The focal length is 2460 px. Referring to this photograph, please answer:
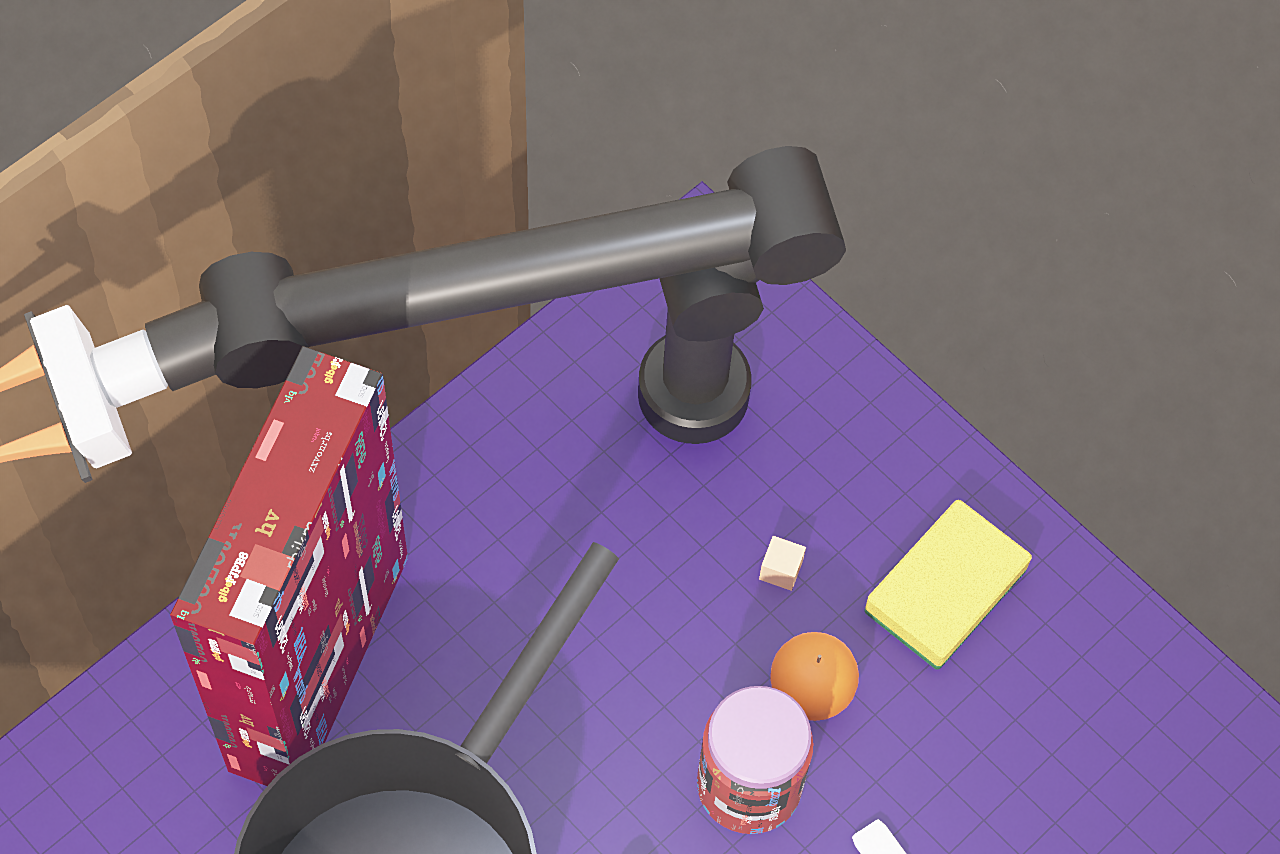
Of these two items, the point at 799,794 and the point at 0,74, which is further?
the point at 0,74

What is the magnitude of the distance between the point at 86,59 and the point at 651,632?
137.4 cm

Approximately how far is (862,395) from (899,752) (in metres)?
0.290

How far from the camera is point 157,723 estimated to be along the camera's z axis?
1.769 metres

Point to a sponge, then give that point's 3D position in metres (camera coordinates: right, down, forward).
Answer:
(947,584), at (0.226, 0.116, 1.806)

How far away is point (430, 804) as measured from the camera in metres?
1.743

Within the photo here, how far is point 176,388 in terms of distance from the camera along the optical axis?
5.559 feet

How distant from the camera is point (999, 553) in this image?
1818 millimetres

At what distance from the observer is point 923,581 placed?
1.806 m

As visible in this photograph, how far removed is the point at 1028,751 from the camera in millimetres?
1778

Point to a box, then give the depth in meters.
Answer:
(296, 568), 1.522 meters

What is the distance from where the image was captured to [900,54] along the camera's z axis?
9.540ft

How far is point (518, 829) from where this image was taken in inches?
65.39

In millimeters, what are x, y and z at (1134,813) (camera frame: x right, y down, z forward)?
(353, 276, 1759)

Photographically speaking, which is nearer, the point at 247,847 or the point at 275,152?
the point at 247,847

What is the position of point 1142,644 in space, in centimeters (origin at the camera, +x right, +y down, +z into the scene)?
(37.1, 16.1, 181.8)

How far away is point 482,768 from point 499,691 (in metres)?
0.053

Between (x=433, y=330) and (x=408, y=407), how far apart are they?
118mm
